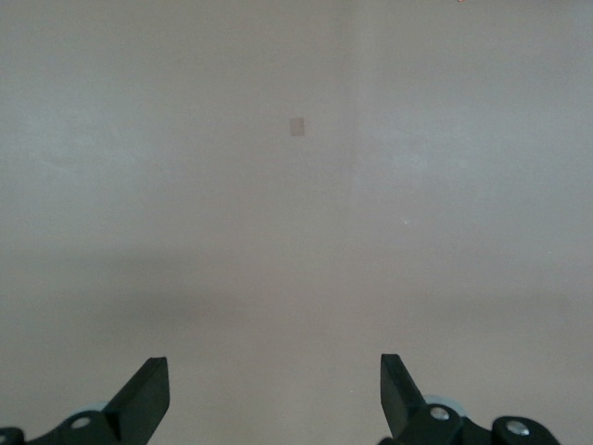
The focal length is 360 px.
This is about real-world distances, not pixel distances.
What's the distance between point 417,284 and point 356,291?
4.3 inches
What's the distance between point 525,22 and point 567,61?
3.8 inches
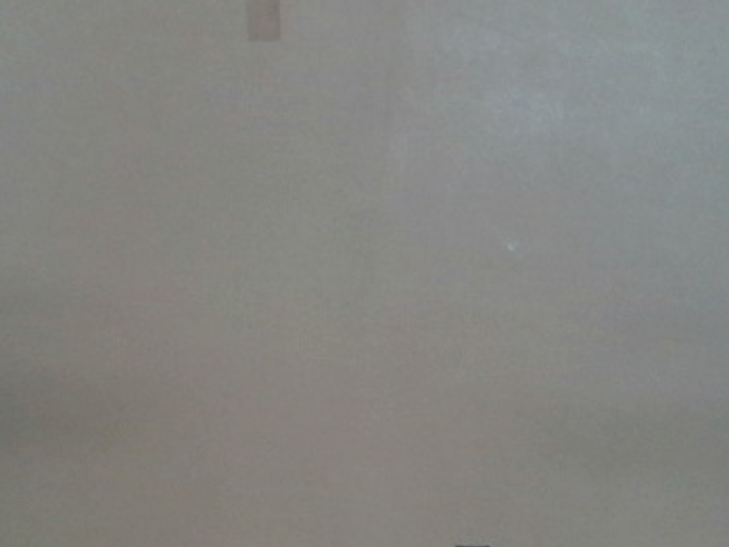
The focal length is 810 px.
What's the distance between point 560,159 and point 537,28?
3.8 inches
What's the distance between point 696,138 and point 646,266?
4.0 inches
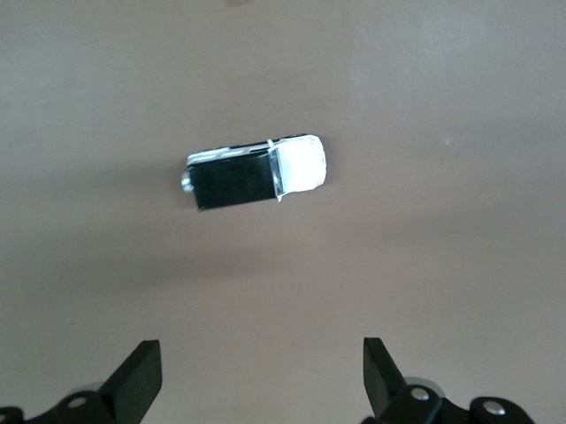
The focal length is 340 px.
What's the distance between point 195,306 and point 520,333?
15.6 inches
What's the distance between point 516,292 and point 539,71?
9.6 inches
